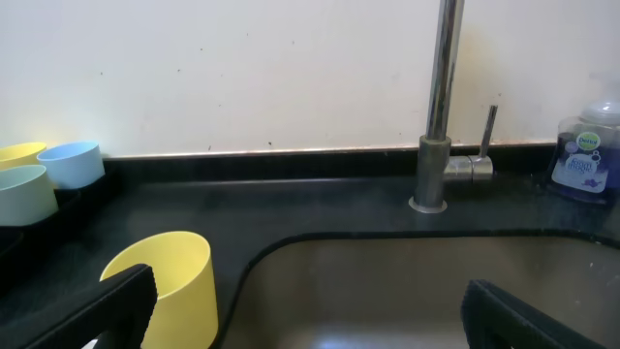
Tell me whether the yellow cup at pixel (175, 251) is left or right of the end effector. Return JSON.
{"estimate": "left"}
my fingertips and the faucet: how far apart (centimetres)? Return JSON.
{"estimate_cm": 33.6}
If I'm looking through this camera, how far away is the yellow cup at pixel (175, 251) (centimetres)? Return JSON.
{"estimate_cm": 26.3}
